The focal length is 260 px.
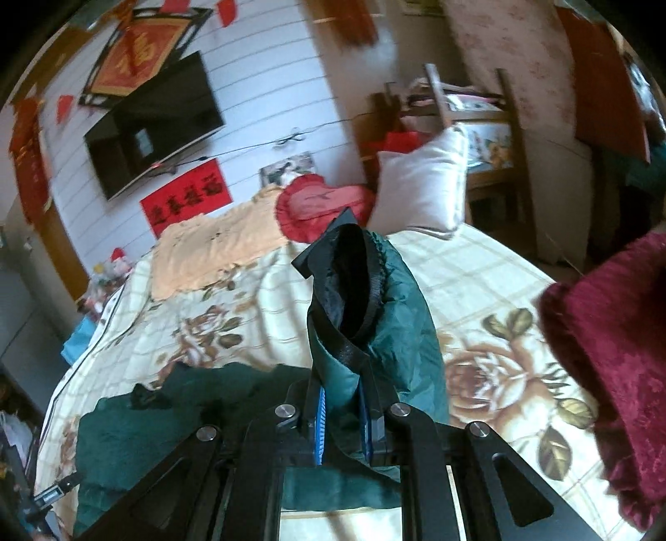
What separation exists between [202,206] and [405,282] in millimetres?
1262

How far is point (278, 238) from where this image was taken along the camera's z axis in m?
0.903

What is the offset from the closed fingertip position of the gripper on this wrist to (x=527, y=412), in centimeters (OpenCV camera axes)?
(21.4, 9.5, 7.7)

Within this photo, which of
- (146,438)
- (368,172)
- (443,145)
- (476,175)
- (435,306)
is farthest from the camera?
(368,172)

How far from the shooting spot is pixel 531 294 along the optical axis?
337 mm

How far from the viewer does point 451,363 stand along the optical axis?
0.300 meters

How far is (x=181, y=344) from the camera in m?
0.516

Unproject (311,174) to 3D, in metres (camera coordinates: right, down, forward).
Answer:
(-0.107, -0.551, 1.081)

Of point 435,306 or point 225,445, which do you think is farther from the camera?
point 435,306

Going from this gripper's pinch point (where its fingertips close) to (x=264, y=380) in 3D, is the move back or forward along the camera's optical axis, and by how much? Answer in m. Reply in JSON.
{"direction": "forward", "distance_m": 0.171}

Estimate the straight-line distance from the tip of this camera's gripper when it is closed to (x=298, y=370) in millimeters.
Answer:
185

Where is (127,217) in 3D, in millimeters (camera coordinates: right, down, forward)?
(-1123, -419, 999)

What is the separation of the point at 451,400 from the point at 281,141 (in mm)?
1168

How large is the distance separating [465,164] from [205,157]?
1.075 meters

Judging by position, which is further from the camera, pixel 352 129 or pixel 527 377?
pixel 352 129

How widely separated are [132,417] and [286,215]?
0.858 m

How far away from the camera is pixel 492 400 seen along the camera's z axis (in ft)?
0.782

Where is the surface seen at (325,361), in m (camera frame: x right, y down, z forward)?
(-0.004, 0.024, 0.093)

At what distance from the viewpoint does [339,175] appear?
1.123 meters

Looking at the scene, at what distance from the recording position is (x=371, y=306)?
0.120 meters

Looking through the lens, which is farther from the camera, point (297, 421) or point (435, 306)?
point (435, 306)

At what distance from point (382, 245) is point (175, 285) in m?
1.019

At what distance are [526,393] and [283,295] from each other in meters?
0.480

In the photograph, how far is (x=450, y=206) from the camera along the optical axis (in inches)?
22.54

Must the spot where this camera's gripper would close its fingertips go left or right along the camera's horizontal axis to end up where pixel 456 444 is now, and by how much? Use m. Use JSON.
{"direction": "right", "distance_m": 0.036}

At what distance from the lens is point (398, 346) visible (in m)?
0.108

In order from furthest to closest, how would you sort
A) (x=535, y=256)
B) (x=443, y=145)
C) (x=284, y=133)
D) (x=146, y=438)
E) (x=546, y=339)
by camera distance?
(x=284, y=133)
(x=535, y=256)
(x=443, y=145)
(x=546, y=339)
(x=146, y=438)
